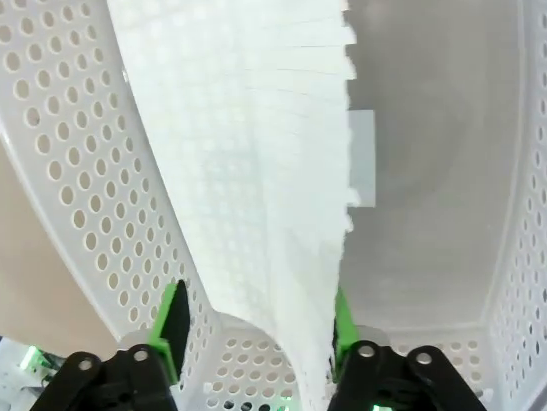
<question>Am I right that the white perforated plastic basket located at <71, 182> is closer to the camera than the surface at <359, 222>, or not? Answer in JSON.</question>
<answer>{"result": true}</answer>
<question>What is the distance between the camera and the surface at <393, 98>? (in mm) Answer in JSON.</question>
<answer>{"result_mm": 144}</answer>
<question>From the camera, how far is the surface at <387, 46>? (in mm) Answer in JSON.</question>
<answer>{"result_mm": 132}</answer>
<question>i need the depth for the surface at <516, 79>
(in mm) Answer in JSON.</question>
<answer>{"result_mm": 125}</answer>
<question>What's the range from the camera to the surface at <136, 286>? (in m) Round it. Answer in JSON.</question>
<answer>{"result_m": 0.17}</answer>
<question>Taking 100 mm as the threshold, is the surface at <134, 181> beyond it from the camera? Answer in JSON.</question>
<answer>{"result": true}</answer>
